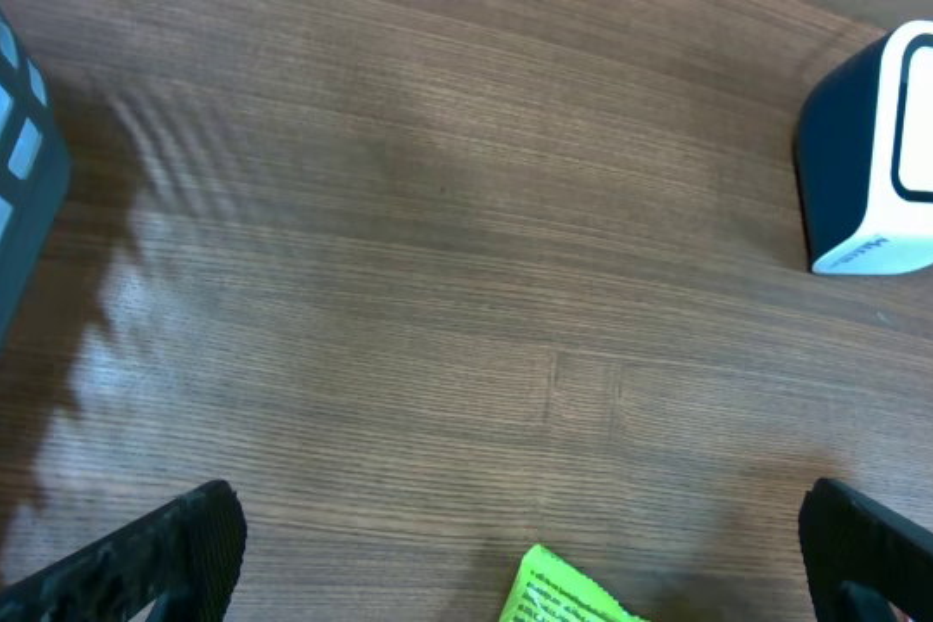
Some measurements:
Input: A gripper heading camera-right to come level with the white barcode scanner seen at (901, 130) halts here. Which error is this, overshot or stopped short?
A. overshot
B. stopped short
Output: B. stopped short
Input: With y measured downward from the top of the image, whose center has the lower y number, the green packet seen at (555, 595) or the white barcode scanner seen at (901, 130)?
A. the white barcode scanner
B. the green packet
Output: A. the white barcode scanner
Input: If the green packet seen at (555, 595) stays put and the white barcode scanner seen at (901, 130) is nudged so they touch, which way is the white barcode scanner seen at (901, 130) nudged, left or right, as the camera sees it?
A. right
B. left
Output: B. left
